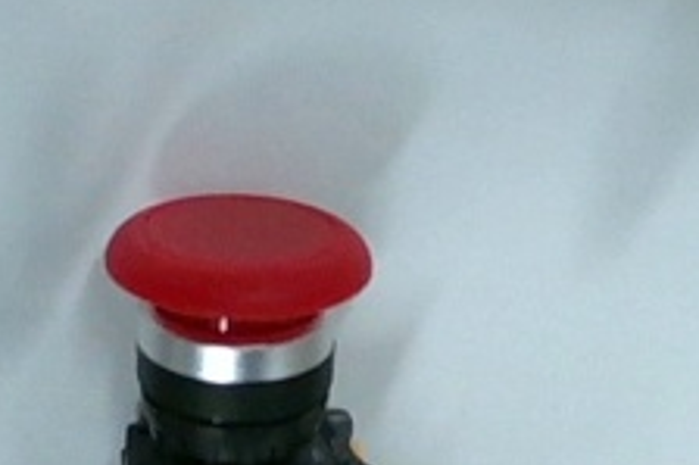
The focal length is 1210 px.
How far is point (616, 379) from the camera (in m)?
0.215
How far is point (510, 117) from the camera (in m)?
0.201
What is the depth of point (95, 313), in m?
0.194
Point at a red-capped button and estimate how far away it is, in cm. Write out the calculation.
Pixel: (229, 266)
Edges: (110, 268), (369, 268)
Apparent span = 369 − 110 = 259 px
Physical span ≈ 3.6 cm
Distance from the camera = focal length × physical span / apparent span = 1210 × 3.6 / 259 = 16.8 cm
